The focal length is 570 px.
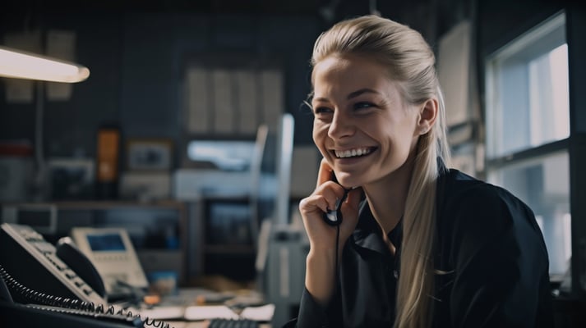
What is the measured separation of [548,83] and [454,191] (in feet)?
5.61

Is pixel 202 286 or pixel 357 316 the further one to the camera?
pixel 202 286

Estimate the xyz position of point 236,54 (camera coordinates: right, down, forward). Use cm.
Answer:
(-50, -96, 498)

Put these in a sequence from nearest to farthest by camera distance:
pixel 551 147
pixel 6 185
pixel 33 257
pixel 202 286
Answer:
pixel 33 257 → pixel 551 147 → pixel 202 286 → pixel 6 185

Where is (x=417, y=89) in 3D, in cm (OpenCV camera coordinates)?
(24, -14, 109)

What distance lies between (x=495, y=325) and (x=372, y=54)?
0.50 meters

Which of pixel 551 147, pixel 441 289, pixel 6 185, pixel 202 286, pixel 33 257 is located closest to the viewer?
pixel 441 289

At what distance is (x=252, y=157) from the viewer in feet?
16.1

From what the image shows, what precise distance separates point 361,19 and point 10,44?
180 inches

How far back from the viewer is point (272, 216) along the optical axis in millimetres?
2590

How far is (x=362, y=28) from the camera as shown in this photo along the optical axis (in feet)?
3.53

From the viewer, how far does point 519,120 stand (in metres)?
2.83

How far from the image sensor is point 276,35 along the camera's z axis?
5039 millimetres

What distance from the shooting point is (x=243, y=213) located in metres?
4.74

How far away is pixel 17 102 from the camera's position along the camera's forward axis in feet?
16.0

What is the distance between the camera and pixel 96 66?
4.88 meters

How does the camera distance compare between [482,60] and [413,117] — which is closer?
[413,117]

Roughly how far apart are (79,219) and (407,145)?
387cm

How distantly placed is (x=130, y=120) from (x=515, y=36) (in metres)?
3.37

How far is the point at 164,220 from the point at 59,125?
49.0 inches

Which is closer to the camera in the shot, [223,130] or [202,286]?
[202,286]

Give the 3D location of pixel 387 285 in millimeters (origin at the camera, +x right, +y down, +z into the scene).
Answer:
(190, 246, 1144)

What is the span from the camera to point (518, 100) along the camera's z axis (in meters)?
2.84
